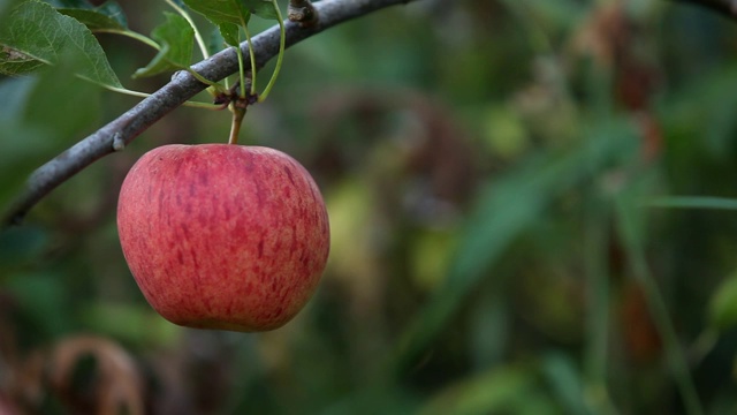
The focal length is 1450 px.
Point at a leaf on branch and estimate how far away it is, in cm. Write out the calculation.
Location: (171, 46)
Opposite edges: (156, 74), (184, 19)
Apparent span = √((184 - 156)² + (74 - 19)²) = 62 px
Physical span ≈ 2.0 cm
Depth = focal length · physical span / apparent span = 1450 · 2.0 / 62 = 46.8 cm
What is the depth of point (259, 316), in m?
0.53
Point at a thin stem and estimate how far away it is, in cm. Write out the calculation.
Location: (252, 62)
Opposite edges: (244, 24), (251, 93)
Apparent span = √((251 - 244)² + (93 - 24)²) = 69 px
Physical span ≈ 2.5 cm
Depth = focal length · physical span / apparent span = 1450 · 2.5 / 69 = 52.5 cm
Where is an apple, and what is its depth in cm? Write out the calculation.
Location: (223, 234)
Opposite edges: (120, 200), (323, 269)
Apparent span = √((323 - 120)² + (269 - 200)²) = 214 px
Physical span ≈ 7.7 cm
Depth = focal length · physical span / apparent span = 1450 · 7.7 / 214 = 52.2 cm
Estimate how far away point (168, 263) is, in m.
0.52
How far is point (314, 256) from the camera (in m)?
0.54
